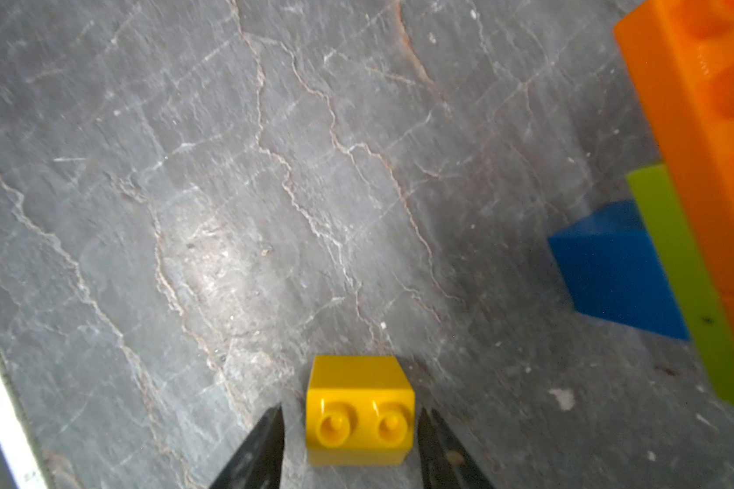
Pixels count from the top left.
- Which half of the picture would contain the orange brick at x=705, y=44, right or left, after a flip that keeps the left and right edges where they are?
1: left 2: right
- 2: right
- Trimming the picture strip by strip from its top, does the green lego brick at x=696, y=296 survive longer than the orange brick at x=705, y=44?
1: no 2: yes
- 2: yes
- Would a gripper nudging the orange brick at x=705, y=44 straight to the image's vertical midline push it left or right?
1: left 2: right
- 1: left
